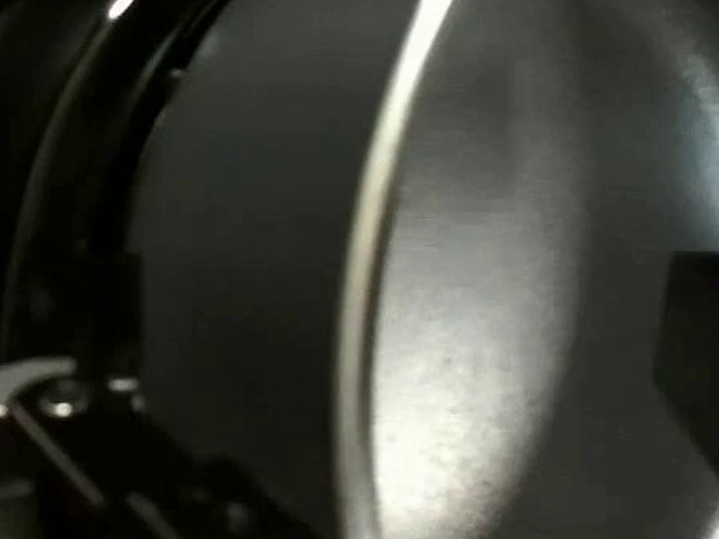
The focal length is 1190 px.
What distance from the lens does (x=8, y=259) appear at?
0.205m

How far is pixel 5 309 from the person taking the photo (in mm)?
202

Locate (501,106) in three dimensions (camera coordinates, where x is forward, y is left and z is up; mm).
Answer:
(256, -29, 35)

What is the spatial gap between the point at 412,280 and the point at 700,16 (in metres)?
0.085

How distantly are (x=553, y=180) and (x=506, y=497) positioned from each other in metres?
0.069

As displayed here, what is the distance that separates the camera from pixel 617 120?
27.2 cm

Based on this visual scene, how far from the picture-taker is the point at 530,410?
0.266 metres

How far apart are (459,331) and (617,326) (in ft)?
0.140

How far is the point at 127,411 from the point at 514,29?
161mm

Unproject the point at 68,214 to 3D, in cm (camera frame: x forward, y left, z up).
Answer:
(20.6, 5.2, 1.0)

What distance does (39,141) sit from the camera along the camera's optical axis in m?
0.206

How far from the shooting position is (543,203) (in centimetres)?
26.5

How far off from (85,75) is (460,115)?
82 millimetres

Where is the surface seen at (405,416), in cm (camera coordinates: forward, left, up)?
(24.6, -0.9, -3.0)

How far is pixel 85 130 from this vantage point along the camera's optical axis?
0.208 m

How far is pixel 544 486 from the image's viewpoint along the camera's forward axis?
26.8 centimetres

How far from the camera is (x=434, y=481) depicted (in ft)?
0.824
